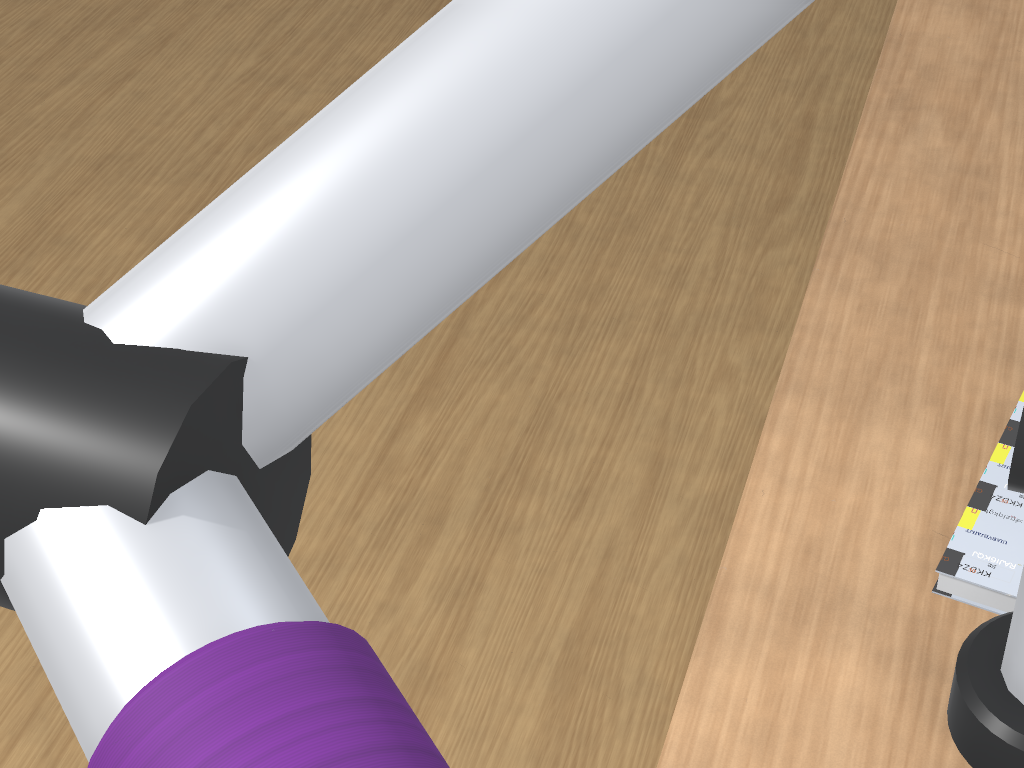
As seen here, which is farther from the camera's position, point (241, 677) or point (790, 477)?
point (790, 477)

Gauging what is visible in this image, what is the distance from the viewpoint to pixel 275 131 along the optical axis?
277.3cm

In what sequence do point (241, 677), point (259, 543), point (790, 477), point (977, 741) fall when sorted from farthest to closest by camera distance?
point (790, 477), point (977, 741), point (259, 543), point (241, 677)

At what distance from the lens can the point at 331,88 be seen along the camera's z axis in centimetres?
288.7

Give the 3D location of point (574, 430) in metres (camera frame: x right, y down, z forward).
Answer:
(0.080, 0.059, 2.134)

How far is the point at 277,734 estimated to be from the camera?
0.867 feet

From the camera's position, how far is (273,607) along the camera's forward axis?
29.1 cm

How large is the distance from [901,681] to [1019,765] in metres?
0.075

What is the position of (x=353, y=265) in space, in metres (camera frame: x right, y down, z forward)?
(-0.031, -0.023, 0.322)

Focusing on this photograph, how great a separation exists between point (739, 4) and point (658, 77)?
2.2 centimetres

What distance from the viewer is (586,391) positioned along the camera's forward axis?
7.208ft

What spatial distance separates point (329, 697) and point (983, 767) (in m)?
0.466

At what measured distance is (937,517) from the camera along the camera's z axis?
0.801 m

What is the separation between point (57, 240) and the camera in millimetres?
2527

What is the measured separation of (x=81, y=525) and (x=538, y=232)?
11.0 cm

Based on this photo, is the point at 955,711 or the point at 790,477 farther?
the point at 790,477

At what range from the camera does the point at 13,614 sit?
190.3 cm

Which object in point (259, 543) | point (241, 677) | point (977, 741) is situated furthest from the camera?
point (977, 741)

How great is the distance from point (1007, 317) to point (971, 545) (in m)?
0.207

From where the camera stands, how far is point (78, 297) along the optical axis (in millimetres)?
2404

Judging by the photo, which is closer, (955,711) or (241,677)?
(241,677)

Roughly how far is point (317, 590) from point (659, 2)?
1.640 m

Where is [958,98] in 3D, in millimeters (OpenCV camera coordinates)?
(301, -193, 1126)
